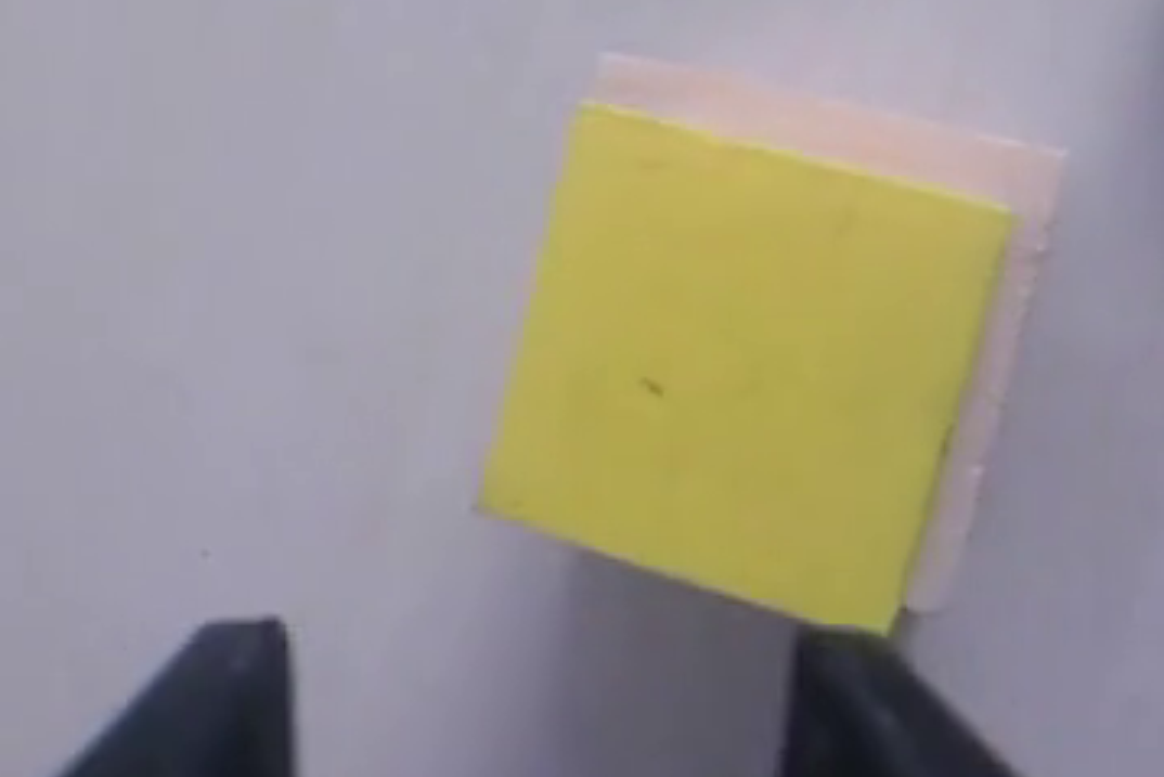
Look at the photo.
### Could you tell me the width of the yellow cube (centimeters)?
5.7

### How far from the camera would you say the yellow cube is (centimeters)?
21.0

